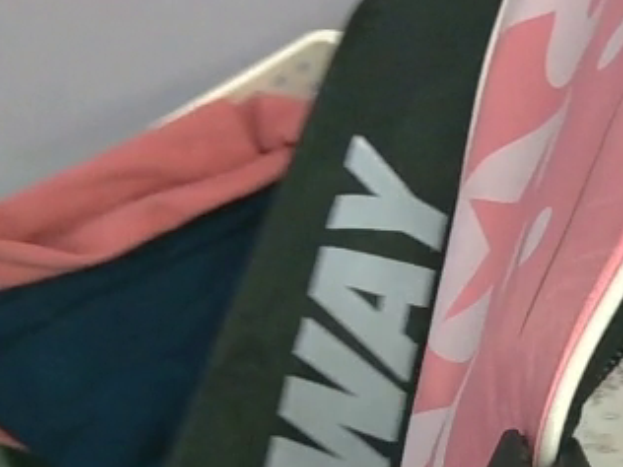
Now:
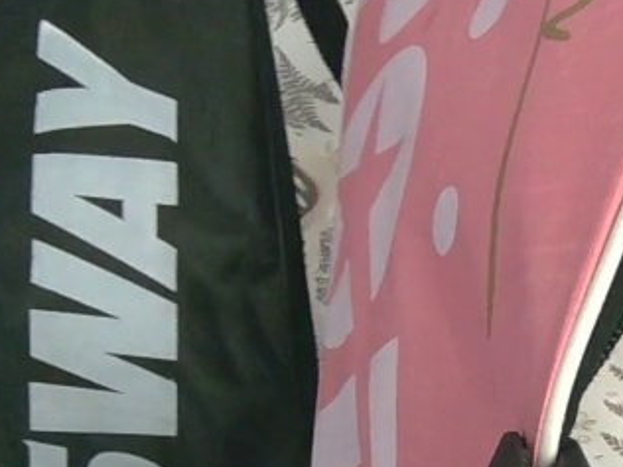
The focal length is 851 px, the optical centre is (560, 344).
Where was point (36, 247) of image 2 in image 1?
[305, 323]
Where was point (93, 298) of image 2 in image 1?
[339, 375]
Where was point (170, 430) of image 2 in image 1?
out of view
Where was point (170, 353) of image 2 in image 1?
[390, 435]
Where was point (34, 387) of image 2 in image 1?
[276, 439]
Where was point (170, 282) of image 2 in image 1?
[403, 373]
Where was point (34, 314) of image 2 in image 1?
[290, 379]
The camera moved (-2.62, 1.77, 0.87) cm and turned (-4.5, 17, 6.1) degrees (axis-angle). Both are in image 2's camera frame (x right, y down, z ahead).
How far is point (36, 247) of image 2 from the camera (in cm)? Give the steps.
Match in image 1: (305, 323)
Lens distortion: too large to triangulate
Depth: about 30.5 cm
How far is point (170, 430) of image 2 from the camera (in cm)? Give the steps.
Match in image 1: out of view, so can't triangulate
Depth: about 31.5 cm
